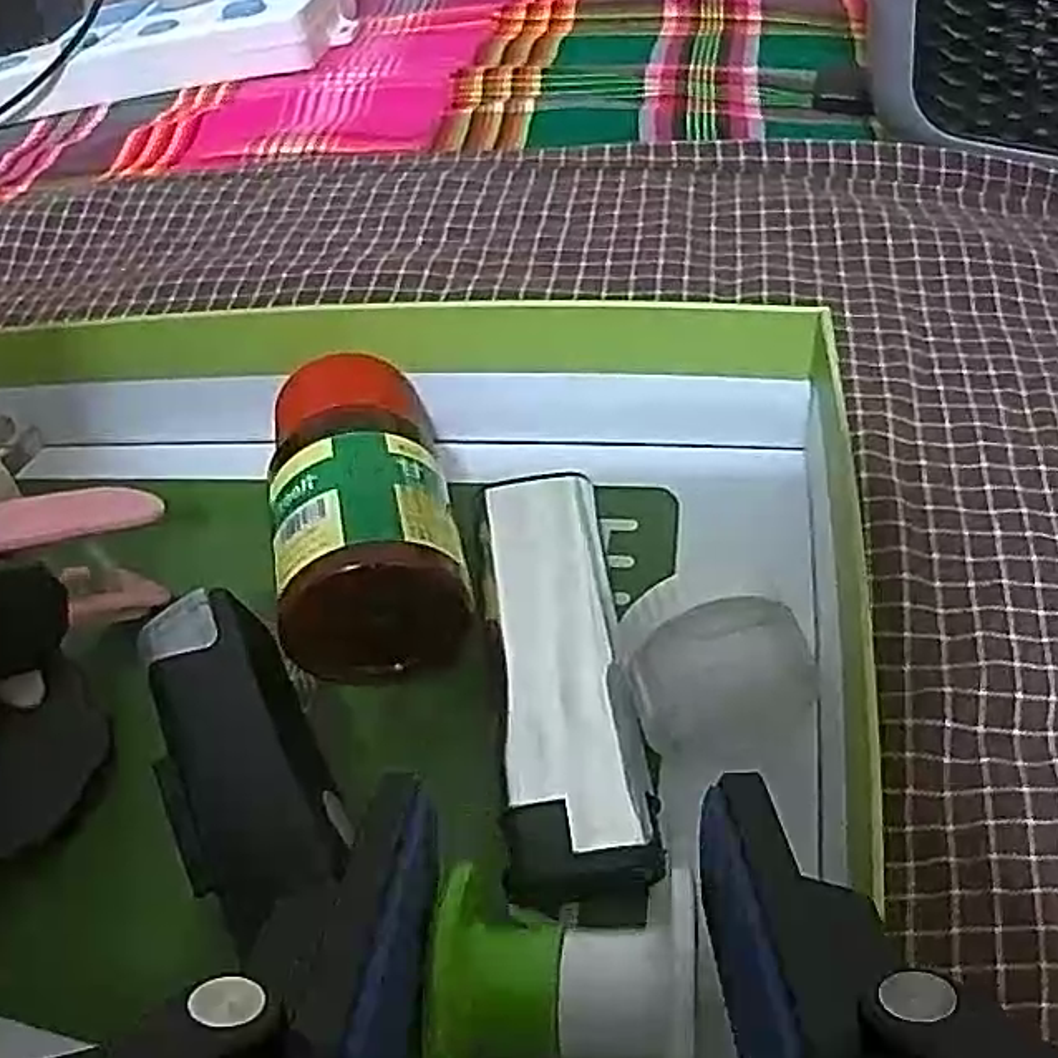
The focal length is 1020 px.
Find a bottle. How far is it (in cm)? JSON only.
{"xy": [367, 554], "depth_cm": 14.9}
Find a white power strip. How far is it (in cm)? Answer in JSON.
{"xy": [266, 24], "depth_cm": 35.4}
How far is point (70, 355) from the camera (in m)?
0.202
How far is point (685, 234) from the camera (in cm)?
25.6
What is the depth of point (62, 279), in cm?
27.7
